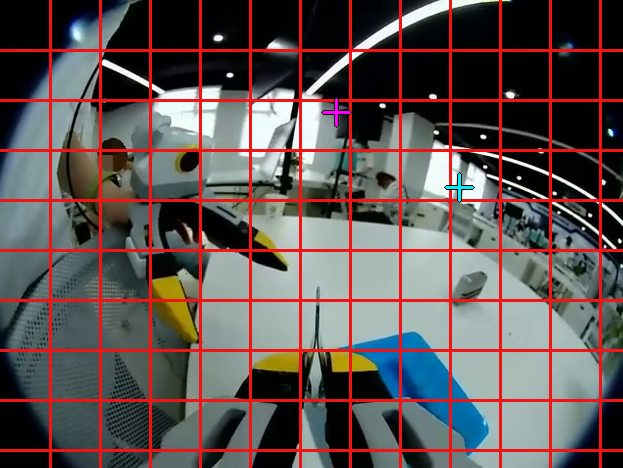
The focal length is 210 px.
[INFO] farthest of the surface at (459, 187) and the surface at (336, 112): The surface at (459, 187).
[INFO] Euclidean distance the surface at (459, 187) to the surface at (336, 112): 4.03 m.
